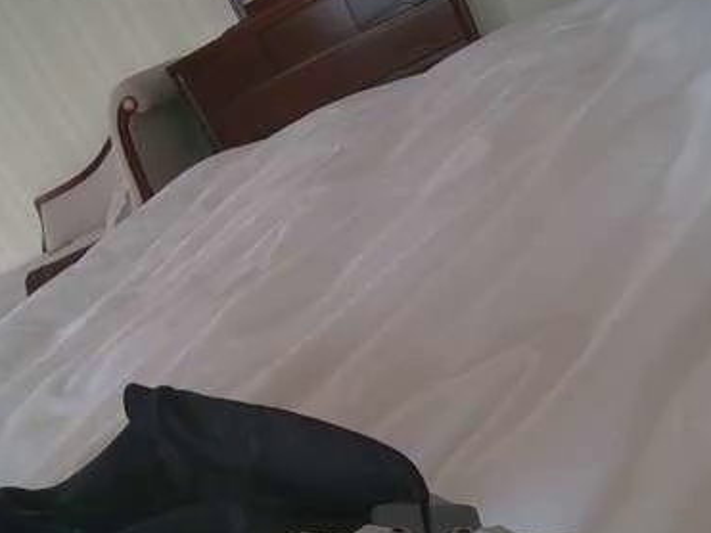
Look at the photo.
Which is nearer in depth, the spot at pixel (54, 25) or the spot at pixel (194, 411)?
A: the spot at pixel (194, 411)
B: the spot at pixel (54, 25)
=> A
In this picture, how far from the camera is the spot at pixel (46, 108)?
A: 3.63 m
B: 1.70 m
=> A
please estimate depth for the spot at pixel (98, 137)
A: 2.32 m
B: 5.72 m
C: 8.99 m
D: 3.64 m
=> D
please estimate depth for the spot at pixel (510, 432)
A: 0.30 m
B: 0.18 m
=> A
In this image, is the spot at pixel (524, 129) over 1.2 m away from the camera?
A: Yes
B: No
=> B
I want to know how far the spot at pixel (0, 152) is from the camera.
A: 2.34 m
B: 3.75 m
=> B
